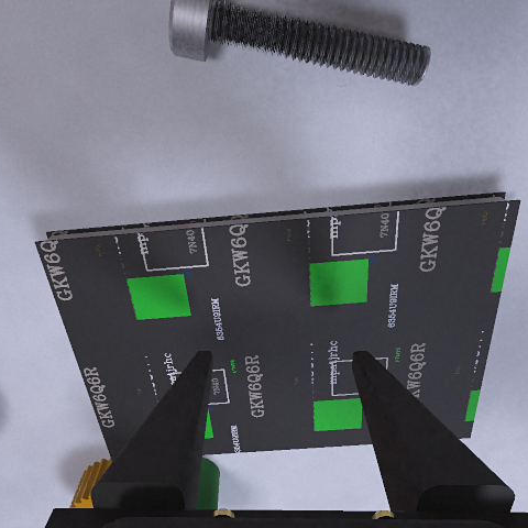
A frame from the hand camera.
State whether the spot at pixel (330, 284) appears left or right of the gripper.
1: left
2: right

2

Which one's closer to my fingers, the bolt near (294, 40) or the book near (285, 314)?
1: the bolt
2: the book

2

distance from fingertips to the spot at pixel (519, 295)?
1: 1 cm
2: 5 cm
3: 3 cm
4: 11 cm

4

How far to the left or right of where the gripper is pointing is the spot at pixel (378, 254)?
1: right by 4 cm
2: left by 4 cm

1

